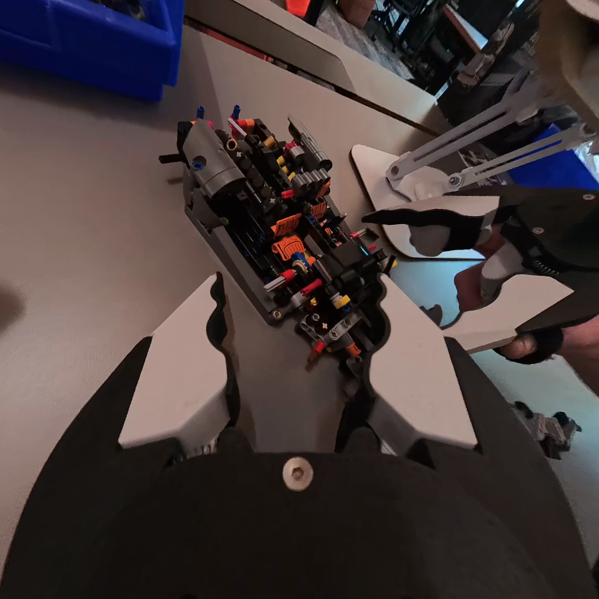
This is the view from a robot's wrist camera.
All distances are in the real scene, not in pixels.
how far between point (217,336) and point (38,11)
Reply in plain English.
Roughly 20.2 centimeters.

Give the depth of point (555,58) relative to the camera. Reply in plain English.
13.7 centimeters, roughly.

camera to point (217,336) distance pls
Reply in plain English.
Close to 10.1 centimeters.

Compute the norm of the vector from point (406,63) to point (432,48). Reply in plain English.
I'd say 120.8 centimeters.

Does point (38,11) appear deeper in the image than point (549,378)? Answer yes or no.
No

What's the camera's distance to point (432,48)? Reply in plain English.
Maybe 238.2 centimeters.

Checking: how far is point (29,477) from my camera right now? Reply in plain English.
Its depth is about 10.0 centimeters.

What's the z-distance of point (406,63) from the camera? Reply in plain English.
Somewhere near 332.1 centimeters.

